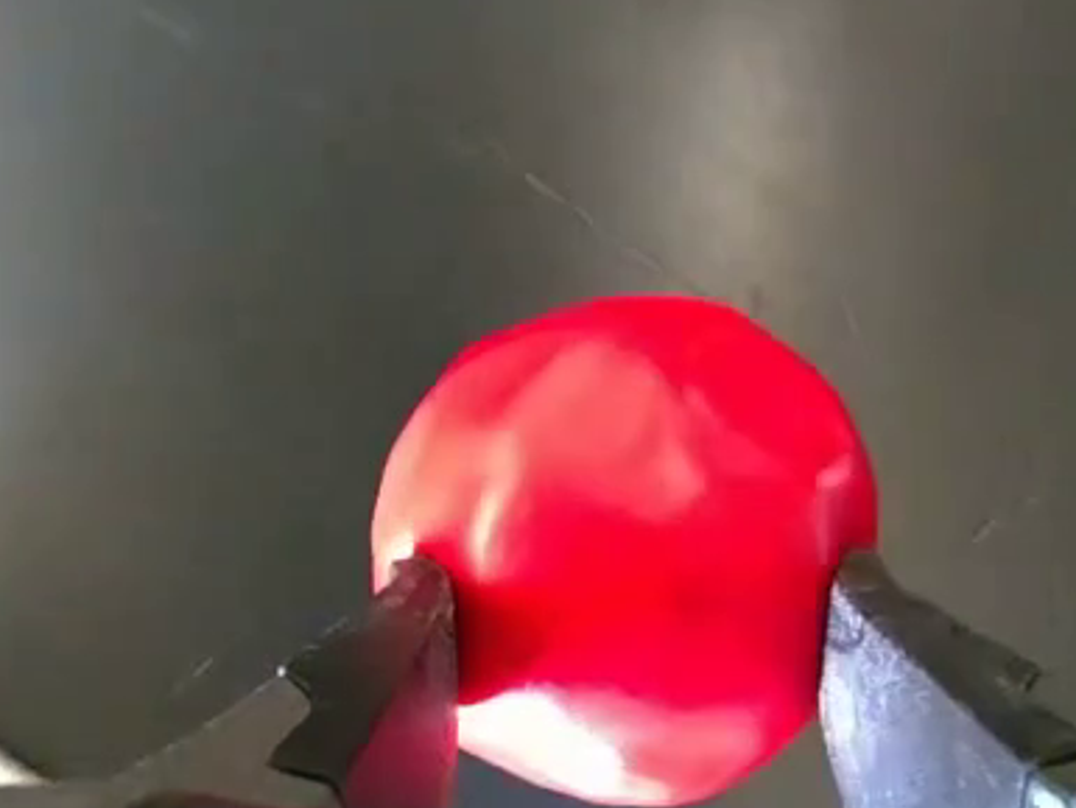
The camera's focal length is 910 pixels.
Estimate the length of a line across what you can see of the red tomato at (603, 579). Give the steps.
Real span ≈ 6.2 cm
Edges: (538, 783), (695, 296)
Span in the image = sqrt((695 - 538)^2 + (783 - 296)^2) = 512 px
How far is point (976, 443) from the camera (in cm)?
19.1
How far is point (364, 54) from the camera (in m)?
0.198
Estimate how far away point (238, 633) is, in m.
0.203
